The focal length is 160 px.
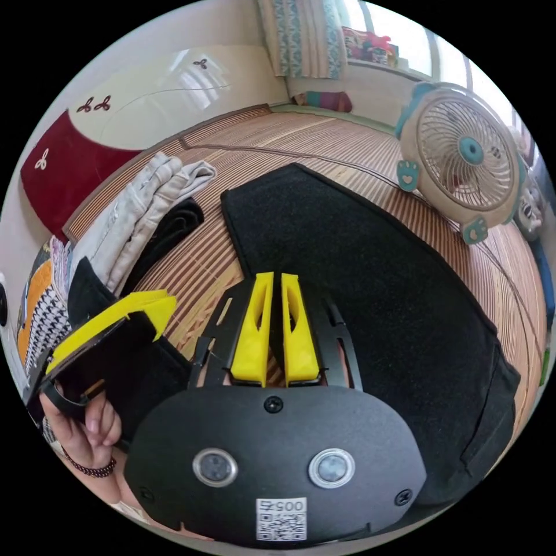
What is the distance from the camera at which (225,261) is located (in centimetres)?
24.2

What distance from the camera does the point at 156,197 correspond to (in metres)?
0.191

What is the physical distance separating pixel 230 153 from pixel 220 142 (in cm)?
26.5

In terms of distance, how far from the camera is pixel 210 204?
0.324 meters

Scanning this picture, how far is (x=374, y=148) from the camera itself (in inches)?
16.79

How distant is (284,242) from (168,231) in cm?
21.3

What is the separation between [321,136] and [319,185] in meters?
0.456

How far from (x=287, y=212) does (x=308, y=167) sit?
0.215 metres

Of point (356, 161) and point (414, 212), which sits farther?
point (356, 161)

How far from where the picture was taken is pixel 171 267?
252 millimetres

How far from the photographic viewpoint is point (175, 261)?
0.256 meters

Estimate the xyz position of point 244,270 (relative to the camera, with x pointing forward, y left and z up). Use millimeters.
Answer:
(224, 48, 16)

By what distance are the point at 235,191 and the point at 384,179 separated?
374mm

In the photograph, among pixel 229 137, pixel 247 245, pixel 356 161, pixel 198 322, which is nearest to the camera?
pixel 198 322

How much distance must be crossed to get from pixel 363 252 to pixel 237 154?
0.554 metres

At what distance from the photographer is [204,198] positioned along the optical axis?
0.341 meters

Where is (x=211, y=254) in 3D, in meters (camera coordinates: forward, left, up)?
(0.252, 0.112, 0.044)

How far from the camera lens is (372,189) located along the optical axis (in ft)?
0.988

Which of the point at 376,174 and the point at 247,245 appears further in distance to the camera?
the point at 376,174

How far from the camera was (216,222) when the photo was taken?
28.9 centimetres

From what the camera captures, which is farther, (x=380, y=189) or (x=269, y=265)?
(x=380, y=189)

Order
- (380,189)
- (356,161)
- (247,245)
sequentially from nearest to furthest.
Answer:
1. (247,245)
2. (380,189)
3. (356,161)

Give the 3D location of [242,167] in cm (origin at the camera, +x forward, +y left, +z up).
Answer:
(40.9, 10.8, 33.8)
